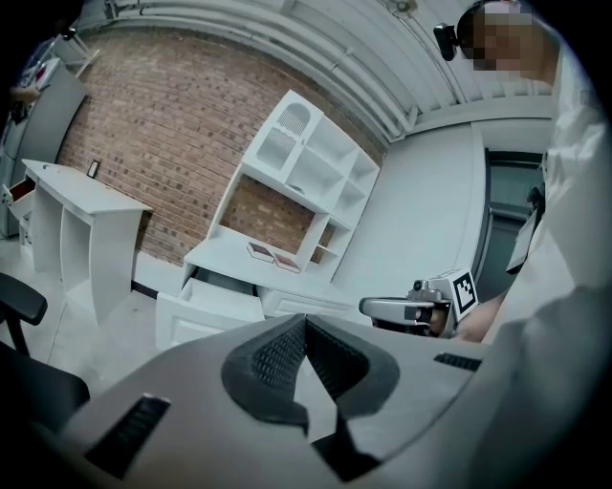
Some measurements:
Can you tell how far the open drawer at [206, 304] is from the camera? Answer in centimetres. The depth is 55.1 centimetres.
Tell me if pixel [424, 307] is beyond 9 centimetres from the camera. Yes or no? Yes.
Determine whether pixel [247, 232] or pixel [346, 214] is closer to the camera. Pixel [247, 232] sits closer.
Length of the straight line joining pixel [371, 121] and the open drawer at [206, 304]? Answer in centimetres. roughly 229.8 centimetres
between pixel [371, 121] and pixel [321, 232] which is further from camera It's pixel [371, 121].
